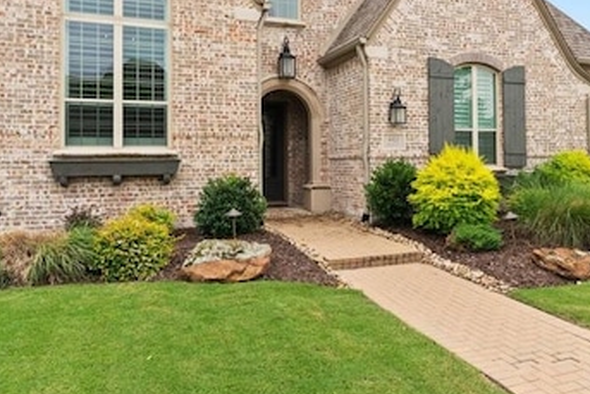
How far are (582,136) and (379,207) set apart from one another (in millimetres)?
6702

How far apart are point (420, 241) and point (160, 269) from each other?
453 centimetres

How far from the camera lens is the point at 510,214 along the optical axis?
10.9 m

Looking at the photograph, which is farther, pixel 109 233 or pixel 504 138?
pixel 504 138

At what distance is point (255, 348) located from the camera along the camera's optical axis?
4.77 meters

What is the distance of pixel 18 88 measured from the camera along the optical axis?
8.93m

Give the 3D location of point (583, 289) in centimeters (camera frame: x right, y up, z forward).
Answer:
(391, -124, 680)

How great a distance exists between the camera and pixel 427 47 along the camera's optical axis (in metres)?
11.2

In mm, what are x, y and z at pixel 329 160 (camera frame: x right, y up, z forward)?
(894, 939, 12826)

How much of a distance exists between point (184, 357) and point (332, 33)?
396 inches

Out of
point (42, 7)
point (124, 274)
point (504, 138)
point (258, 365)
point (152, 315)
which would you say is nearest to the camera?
point (258, 365)

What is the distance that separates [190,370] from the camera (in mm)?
4375

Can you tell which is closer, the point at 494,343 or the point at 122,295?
the point at 494,343

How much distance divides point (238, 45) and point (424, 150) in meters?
4.66

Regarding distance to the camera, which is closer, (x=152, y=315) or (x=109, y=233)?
(x=152, y=315)

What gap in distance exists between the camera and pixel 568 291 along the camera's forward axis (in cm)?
672

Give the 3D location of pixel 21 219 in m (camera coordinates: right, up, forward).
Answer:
(-4.55, -0.32, 9.17)

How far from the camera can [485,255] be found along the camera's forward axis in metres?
8.27

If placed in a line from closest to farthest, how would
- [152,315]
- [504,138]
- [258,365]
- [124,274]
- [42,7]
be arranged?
1. [258,365]
2. [152,315]
3. [124,274]
4. [42,7]
5. [504,138]

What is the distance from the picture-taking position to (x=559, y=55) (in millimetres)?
12479

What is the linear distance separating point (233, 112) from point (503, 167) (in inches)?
255

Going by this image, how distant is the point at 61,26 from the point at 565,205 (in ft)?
30.5

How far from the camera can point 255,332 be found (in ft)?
16.8
